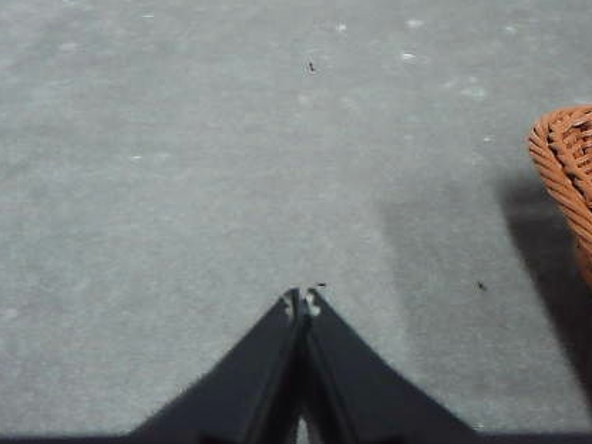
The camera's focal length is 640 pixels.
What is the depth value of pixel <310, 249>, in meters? about 0.326 meters
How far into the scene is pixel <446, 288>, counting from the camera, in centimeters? about 30.0 centimeters
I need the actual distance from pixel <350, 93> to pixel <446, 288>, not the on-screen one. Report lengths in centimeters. about 20.4 centimeters
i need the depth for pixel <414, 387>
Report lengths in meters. about 0.093 meters
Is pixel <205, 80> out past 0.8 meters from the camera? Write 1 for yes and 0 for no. 0
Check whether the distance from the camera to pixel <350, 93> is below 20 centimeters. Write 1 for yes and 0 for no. 0
